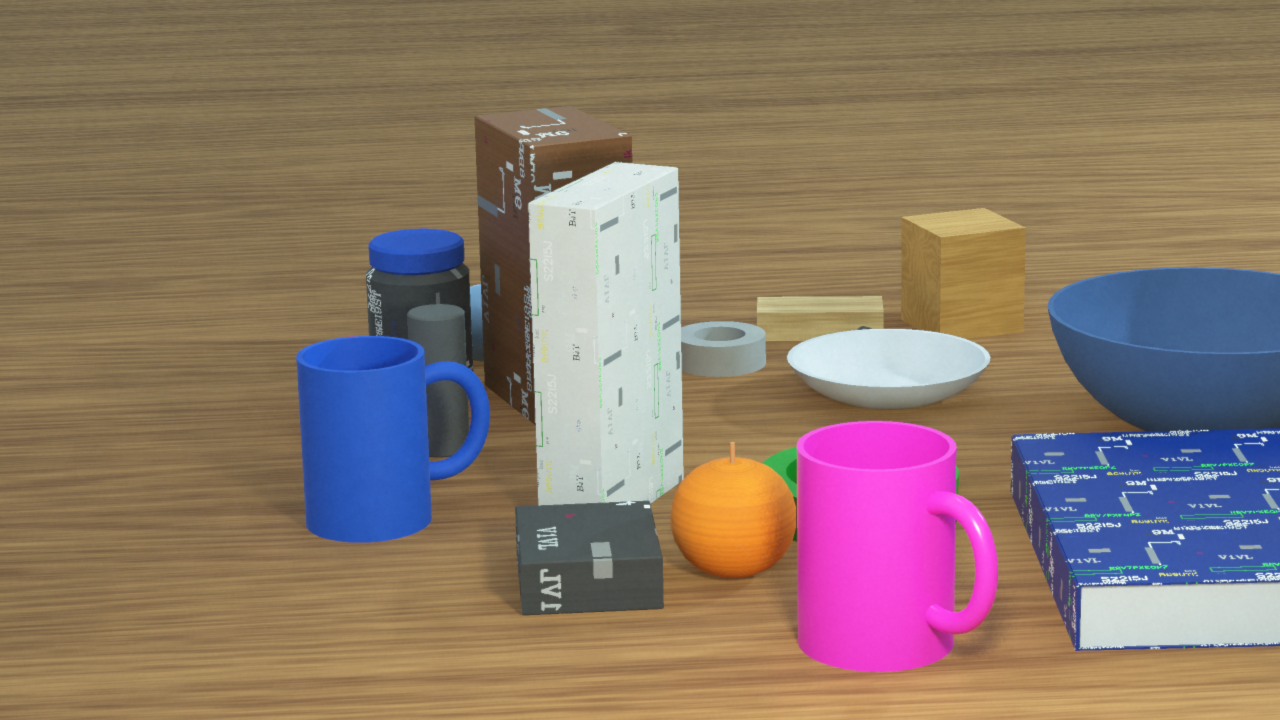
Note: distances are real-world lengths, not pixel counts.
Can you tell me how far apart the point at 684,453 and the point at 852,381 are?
155 millimetres

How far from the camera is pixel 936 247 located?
5.789ft

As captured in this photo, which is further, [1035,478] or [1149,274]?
[1149,274]

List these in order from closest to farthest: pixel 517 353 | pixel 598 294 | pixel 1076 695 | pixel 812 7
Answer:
pixel 1076 695 < pixel 598 294 < pixel 517 353 < pixel 812 7

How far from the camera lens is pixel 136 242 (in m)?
2.068

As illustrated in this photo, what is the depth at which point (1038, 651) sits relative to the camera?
1.294 meters

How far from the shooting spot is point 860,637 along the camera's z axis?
1.272m

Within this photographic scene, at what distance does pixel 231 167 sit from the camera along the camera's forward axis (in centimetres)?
230.2

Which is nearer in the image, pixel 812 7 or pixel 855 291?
pixel 855 291

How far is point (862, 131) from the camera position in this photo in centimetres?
238.4

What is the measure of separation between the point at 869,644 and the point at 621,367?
0.794 ft

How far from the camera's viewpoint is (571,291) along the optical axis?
4.647 ft

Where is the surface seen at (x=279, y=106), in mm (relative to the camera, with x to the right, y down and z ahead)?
(-325, -229, 2538)

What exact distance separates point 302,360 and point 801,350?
14.29 inches

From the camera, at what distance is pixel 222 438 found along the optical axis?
1621 mm

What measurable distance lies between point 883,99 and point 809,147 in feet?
0.677

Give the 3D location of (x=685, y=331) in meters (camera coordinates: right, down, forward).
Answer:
(0.028, -0.018, 1.744)
